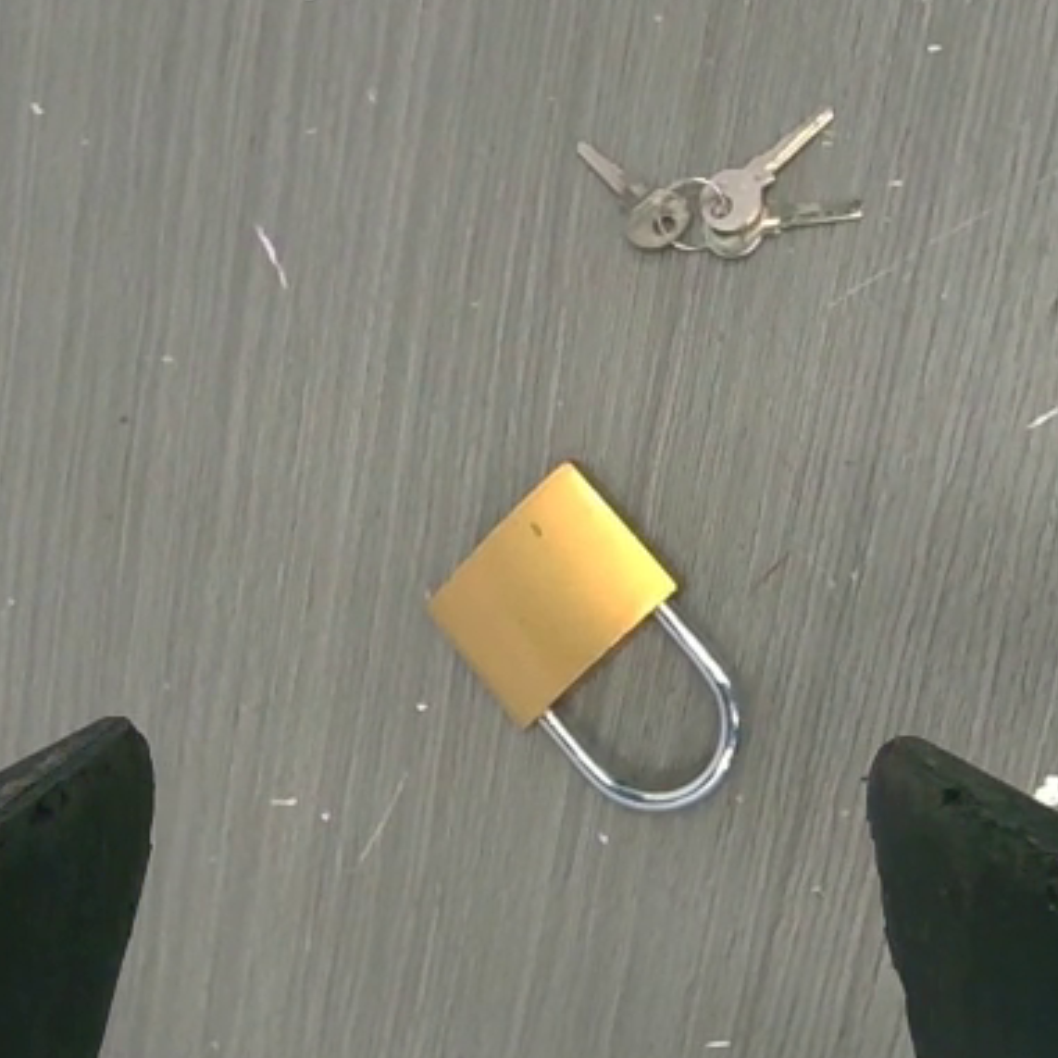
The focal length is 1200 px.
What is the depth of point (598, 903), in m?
0.372
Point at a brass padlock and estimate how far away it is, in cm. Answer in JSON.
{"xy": [559, 584], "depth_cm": 35.0}
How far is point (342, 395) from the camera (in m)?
0.396
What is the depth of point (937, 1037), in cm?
12.4
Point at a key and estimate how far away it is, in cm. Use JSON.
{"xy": [740, 187], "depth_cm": 33.1}
